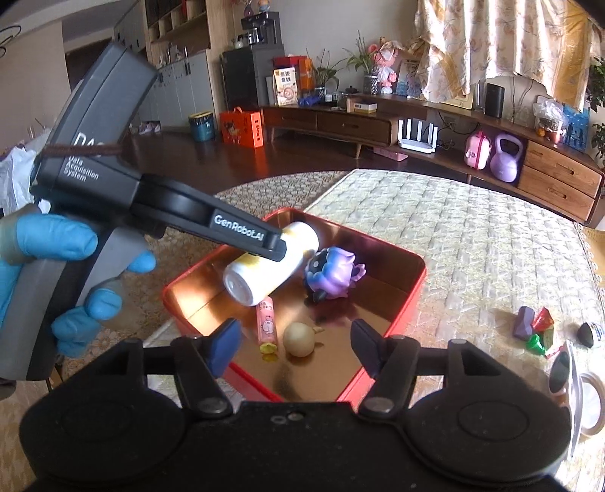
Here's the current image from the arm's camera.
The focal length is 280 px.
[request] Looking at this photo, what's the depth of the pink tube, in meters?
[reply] The z-distance from the camera to the pink tube is 0.246 metres.
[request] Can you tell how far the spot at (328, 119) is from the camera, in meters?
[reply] In camera coordinates, the spot at (328, 119) has a depth of 1.775 metres.
